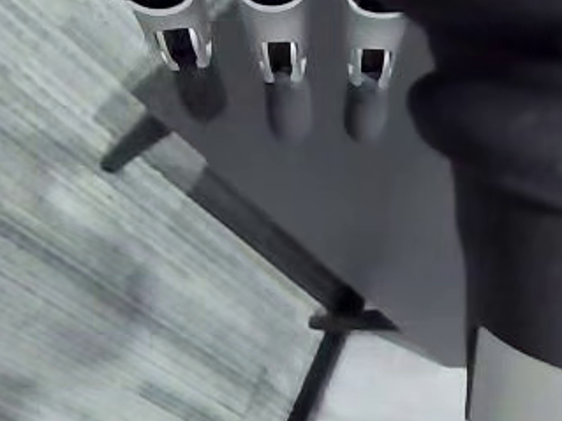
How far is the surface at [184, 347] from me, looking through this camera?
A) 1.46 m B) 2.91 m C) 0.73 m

C

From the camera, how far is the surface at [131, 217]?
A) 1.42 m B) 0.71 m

B

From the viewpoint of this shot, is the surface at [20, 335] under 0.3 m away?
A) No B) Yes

A

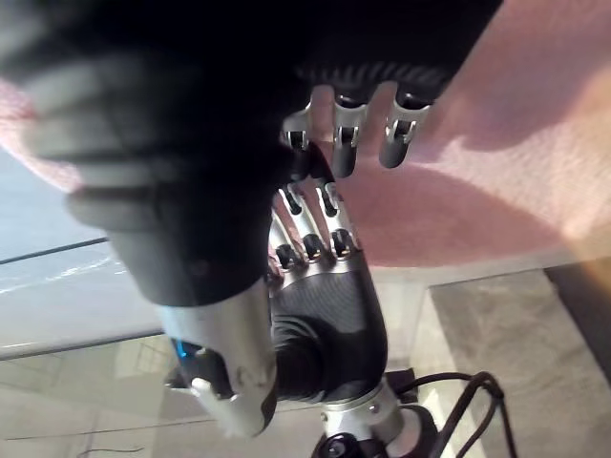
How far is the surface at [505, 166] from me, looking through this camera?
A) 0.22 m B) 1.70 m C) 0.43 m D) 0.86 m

A

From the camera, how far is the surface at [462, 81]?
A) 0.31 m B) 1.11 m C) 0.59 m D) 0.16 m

D

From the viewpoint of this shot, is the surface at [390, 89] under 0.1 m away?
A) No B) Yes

A

